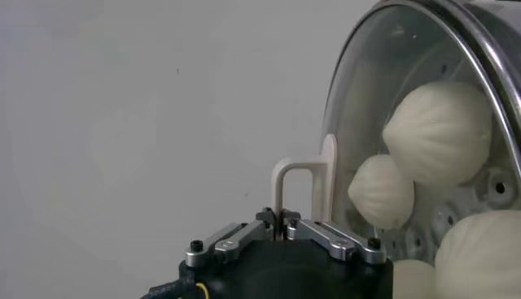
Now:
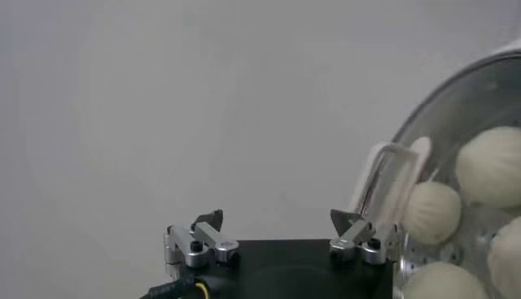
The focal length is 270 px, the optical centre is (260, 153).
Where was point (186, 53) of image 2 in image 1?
[81, 87]
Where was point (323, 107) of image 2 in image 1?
[252, 89]
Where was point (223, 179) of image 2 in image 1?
[179, 206]
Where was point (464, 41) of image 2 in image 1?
out of view
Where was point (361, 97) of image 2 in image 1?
[287, 61]
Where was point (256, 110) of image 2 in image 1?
[182, 121]
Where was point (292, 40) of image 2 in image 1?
[189, 26]
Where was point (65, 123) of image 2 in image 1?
out of view
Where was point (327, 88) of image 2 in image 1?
[248, 65]
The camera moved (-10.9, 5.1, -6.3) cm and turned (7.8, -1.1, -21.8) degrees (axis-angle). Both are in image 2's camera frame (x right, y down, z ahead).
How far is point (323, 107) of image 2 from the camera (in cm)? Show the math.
Same point in image 1: (252, 89)
Lens distortion: small
With the camera's turn undone = (252, 89) rotated by (-7.8, 1.1, 21.8) degrees = (274, 128)
Parallax in x = 274 - 323 = -49 px
Pixels from centre = 274 - 260 = 14 px
Depth = (focal length * move right - pixels from centre * move ahead) / parallax = (270 * (-10.9) - 14 * (-6.3)) / (-49) = (-2943 - (-88.2)) / (-49) = -2854.8 / (-49) = 58.3 cm
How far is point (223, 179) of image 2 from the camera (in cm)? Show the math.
Same point in image 1: (179, 206)
Lens distortion: small
With the camera's turn undone = (179, 206) rotated by (-7.8, 1.1, 21.8) degrees = (161, 210)
Parallax in x = 161 - 223 = -62 px
Pixels from centre = 161 - 260 = -99 px
Depth = (focal length * move right - pixels from centre * move ahead) / parallax = (270 * (-10.9) - (-99) * (-6.3)) / (-62) = (-2943 - 623.7) / (-62) = -3566.7 / (-62) = 57.5 cm
